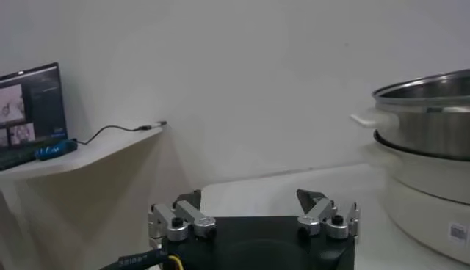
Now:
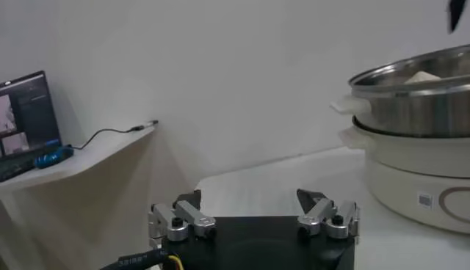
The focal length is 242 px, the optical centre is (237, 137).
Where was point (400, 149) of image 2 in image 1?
[431, 171]
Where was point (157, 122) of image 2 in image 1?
[165, 123]
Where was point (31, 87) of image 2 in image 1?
[44, 78]
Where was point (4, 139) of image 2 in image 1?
[11, 129]
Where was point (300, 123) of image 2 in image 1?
[314, 136]
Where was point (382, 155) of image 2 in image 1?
[408, 177]
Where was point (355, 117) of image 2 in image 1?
[377, 132]
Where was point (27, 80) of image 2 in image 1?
[40, 71]
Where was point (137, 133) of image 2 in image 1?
[144, 132]
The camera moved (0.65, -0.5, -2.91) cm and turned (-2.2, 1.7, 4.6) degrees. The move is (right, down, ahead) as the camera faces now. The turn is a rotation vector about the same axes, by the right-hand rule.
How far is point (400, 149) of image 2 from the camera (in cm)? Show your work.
Match in image 1: (431, 171)
Lens distortion: small
Corrected for the turn = (431, 171) rotated by (2.2, -1.7, -4.6) degrees = (421, 146)
Parallax in x = 421 - 400 = 21 px
Pixels from centre = 421 - 237 = 184 px
Depth = (focal length × move right - pixels from centre × move ahead) / parallax = (242 × 0.65 - 184 × (-2.91)) / 21 = (157.3 - (-535.44)) / 21 = 692.74 / 21 = 33.0 cm
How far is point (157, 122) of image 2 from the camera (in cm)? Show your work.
Match in image 1: (165, 123)
Lens distortion: small
Corrected for the turn = (165, 123) rotated by (2.2, -1.7, -4.6) degrees = (156, 120)
Parallax in y = 120 - 122 = -2 px, too small to triangulate
Depth by eye ≈ 76.3 cm
